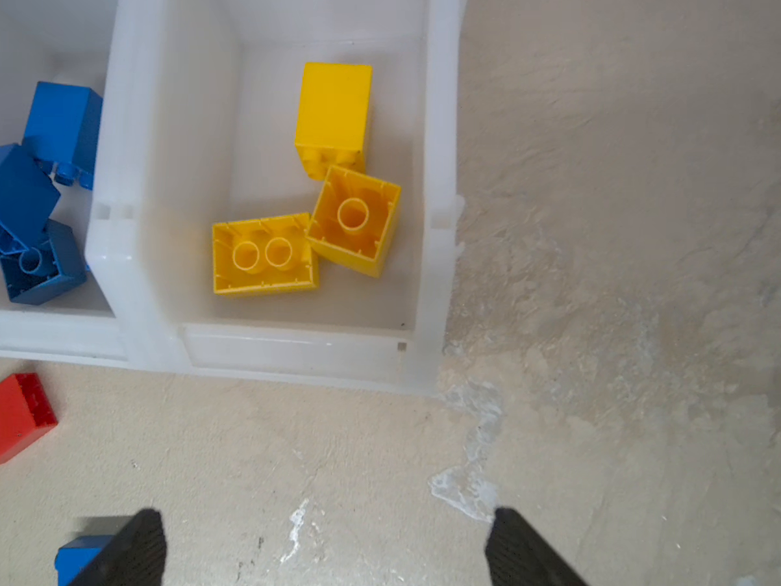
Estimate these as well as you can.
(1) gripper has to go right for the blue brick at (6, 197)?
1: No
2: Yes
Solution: 1
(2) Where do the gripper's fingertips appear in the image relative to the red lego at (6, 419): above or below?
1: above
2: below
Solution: 2
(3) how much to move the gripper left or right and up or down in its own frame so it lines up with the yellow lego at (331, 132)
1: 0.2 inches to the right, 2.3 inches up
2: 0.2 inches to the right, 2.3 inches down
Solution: 1
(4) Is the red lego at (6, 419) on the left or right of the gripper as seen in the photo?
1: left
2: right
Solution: 1
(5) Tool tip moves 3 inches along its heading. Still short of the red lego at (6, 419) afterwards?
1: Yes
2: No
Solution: 1
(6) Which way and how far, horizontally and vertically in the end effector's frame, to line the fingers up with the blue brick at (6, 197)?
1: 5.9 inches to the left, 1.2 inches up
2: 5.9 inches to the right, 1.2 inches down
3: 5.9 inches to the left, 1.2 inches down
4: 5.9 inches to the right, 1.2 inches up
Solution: 1
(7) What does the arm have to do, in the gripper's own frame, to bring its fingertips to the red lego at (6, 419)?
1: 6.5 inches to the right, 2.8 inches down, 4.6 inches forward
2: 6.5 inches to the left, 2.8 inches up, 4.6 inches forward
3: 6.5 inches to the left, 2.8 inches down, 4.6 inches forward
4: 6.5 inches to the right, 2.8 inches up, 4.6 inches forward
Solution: 3
